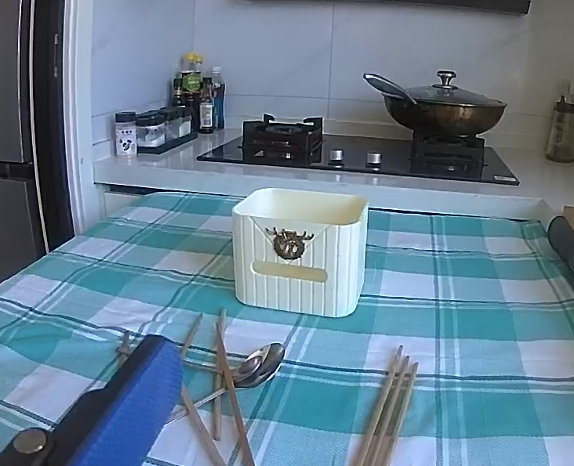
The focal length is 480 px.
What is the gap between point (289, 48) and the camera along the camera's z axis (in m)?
1.455

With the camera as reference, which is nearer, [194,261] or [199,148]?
[194,261]

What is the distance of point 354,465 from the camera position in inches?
14.50

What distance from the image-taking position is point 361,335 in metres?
0.557

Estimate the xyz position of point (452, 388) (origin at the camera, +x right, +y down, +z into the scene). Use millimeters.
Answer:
(163, 162, 455)

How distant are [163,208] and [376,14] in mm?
887

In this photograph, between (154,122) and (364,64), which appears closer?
(154,122)

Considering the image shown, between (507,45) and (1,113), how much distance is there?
1.461 meters

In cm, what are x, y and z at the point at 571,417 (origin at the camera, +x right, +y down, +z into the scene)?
(26.4, 18.7, 38.3)

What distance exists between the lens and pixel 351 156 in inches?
46.36

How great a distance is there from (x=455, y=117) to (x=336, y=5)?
60.5 centimetres

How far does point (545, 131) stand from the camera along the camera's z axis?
1325 millimetres

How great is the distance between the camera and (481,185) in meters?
0.960

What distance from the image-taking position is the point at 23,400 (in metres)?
0.425

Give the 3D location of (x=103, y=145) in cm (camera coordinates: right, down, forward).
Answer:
(-46.6, -20.8, 113.8)

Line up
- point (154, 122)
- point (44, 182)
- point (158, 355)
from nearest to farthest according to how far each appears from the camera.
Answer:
1. point (158, 355)
2. point (44, 182)
3. point (154, 122)

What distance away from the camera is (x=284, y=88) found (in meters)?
1.502

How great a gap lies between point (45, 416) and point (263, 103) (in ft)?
4.210

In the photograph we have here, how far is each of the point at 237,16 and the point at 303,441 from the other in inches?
54.78

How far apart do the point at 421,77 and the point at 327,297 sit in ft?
3.380

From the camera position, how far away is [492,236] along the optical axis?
32.71 inches

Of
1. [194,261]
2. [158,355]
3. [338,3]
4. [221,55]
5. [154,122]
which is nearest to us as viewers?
[158,355]

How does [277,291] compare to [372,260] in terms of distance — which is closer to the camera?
[277,291]
